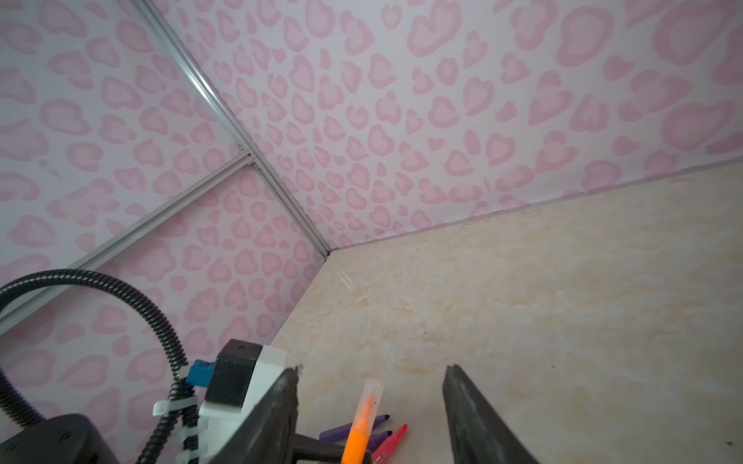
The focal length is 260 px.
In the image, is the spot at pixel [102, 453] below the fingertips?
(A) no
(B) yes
(B) yes
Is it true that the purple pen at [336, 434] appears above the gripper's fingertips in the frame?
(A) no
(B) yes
(A) no
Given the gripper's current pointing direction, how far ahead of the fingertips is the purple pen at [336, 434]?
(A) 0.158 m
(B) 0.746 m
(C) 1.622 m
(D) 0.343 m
(A) 0.158 m
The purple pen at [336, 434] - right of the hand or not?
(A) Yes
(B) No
(B) No
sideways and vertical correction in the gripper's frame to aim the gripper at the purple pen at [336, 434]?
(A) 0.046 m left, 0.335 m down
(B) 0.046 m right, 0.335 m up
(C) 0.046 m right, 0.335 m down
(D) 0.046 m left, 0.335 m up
(A) 0.046 m left, 0.335 m down
